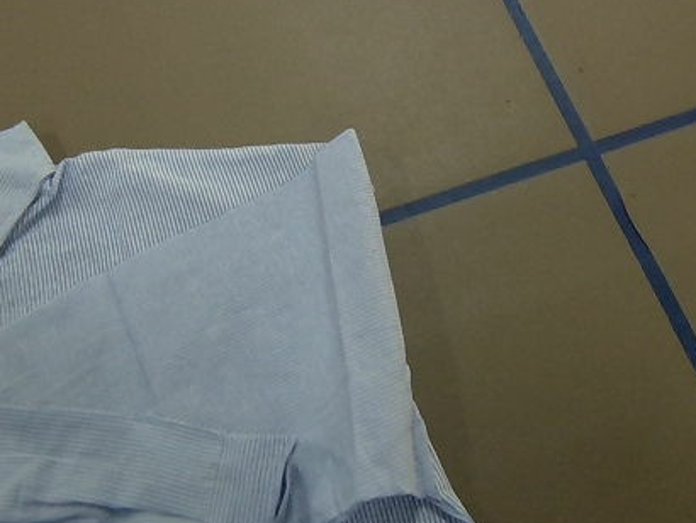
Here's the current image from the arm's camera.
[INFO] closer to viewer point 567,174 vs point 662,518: point 662,518
